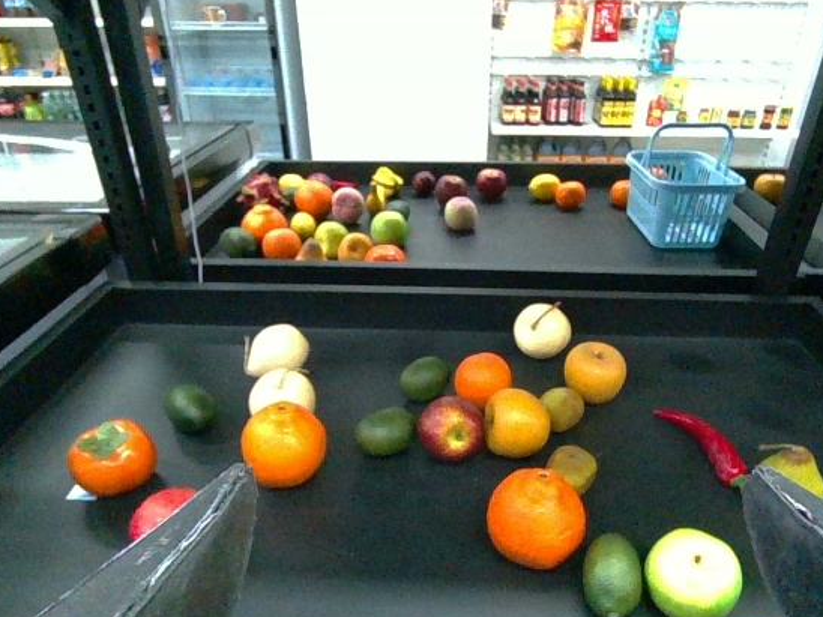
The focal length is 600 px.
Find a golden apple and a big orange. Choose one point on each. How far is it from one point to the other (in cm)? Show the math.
Golden apple: at (595, 373), depth ~ 80.5 cm
Big orange: at (536, 517), depth ~ 56.2 cm
Offset in the image plane ~ 17.2 cm
Depth offset = 80.5 - 56.2 = 24.3 cm
Distance = sqrt(offset in the image plane**2 + depth offset**2) = sqrt(17.2**2 + 24.3**2) = 29.8 cm
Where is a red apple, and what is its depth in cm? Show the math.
Location: (451, 428)
Edge pixels: (418, 429), (482, 429)
Apparent size = 482 - 418 = 64 px
Actual size ~ 7.6 cm
Depth = focal length * actual size / apparent size = 600 * 7.6 / 64 = 71.2 cm
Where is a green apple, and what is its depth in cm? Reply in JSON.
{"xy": [694, 575], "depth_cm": 52.2}
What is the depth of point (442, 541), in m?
0.62
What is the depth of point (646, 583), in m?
0.56
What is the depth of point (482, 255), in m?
1.25
